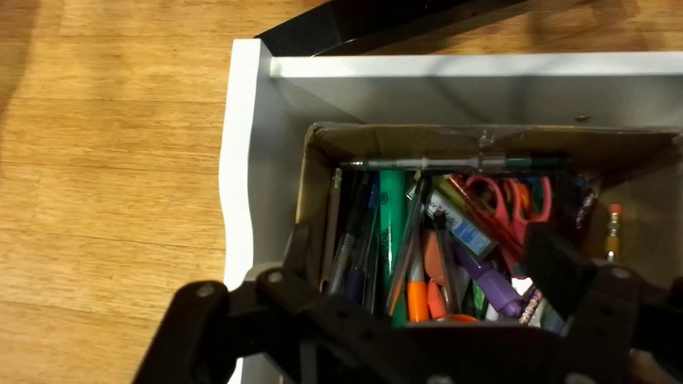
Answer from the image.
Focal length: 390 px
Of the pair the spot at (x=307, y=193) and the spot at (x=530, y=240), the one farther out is the spot at (x=307, y=193).
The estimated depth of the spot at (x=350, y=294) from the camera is 25.3 cm.
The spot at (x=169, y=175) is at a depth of 75.1 cm.
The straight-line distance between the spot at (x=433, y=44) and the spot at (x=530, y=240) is 60.8 cm.
